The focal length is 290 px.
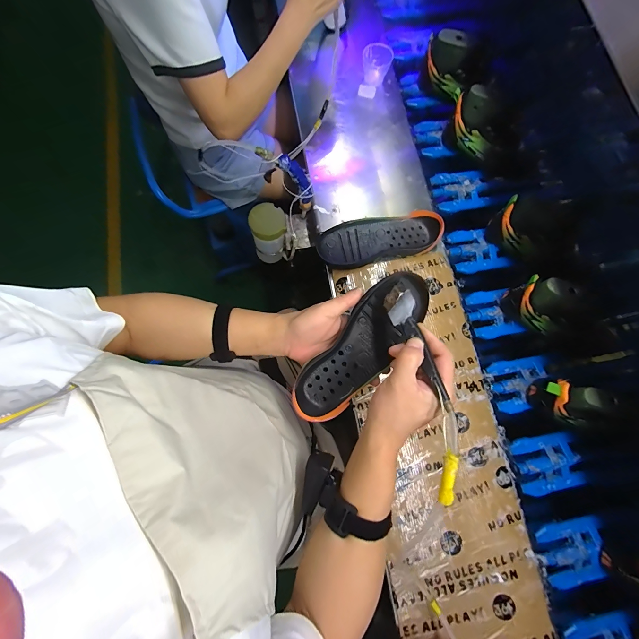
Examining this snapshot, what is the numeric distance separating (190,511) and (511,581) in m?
0.51

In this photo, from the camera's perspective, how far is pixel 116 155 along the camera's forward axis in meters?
1.28

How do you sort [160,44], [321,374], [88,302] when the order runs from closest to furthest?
[88,302], [321,374], [160,44]

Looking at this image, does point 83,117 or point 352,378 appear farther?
point 83,117

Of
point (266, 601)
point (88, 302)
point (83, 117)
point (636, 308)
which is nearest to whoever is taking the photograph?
point (266, 601)

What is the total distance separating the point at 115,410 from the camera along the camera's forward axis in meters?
0.21

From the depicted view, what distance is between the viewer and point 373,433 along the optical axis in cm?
31.5

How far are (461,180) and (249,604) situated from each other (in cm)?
73.6

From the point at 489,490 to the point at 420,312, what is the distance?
329 mm

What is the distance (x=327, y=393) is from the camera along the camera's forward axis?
410 mm

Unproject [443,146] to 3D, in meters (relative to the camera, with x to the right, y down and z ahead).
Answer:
(0.270, -0.377, 0.642)

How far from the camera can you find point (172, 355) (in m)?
0.40

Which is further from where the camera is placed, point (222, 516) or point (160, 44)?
point (160, 44)

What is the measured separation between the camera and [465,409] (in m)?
0.50

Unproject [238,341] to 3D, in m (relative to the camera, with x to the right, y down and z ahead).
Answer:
(-0.112, 0.030, 0.407)

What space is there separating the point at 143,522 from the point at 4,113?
1.69 m

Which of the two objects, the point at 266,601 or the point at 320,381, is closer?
the point at 266,601

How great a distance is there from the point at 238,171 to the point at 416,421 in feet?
2.36

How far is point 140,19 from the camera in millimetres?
433

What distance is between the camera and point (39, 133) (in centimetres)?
118.0

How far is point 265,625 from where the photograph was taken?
10.08 inches

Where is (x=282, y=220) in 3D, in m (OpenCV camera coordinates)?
(-0.073, -0.197, 0.583)

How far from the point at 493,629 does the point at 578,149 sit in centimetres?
86.4
